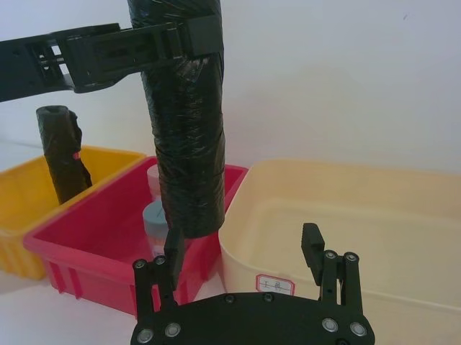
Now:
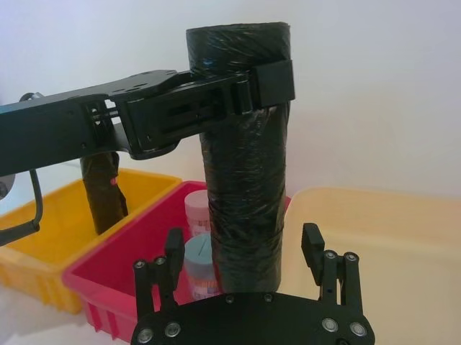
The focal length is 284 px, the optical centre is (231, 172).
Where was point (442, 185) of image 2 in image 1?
[384, 156]
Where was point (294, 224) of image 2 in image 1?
[252, 193]
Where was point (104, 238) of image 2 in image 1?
[66, 207]
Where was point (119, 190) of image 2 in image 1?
[82, 166]
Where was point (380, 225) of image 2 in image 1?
[330, 193]
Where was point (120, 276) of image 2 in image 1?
[84, 243]
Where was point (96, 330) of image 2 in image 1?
[60, 293]
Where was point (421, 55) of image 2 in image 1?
[365, 36]
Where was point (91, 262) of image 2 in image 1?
[54, 228]
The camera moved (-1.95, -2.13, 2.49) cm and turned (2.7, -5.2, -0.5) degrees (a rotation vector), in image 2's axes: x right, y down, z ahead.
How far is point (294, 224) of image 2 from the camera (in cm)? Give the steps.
Match in image 1: (252, 193)
Lens distortion: small
Without the rotation = (252, 193) rotated by (-2.7, 5.2, 0.5) degrees = (278, 207)
Disparity in y = 207 - 224 = -17 px
Pixels from centre = 207 - 172 = 35 px
Depth = (focal length * move down - pixels from centre * move ahead) / disparity = (284 * (-2.13) - 35 * 2.49) / (-17) = (-604.92 - 87.15) / (-17) = -692.07 / (-17) = 40.7 cm
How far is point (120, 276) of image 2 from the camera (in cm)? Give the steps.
Match in image 1: (84, 243)
Lens distortion: small
Without the rotation = (84, 243) rotated by (-2.7, 5.2, 0.5) degrees = (113, 253)
Disparity in y = 253 - 276 = -23 px
Pixels from centre = 253 - 172 = 81 px
Depth = (focal length * move down - pixels from centre * move ahead) / disparity = (284 * (-2.13) - 81 * 2.49) / (-23) = (-604.92 - 201.69) / (-23) = -806.61 / (-23) = 35.1 cm
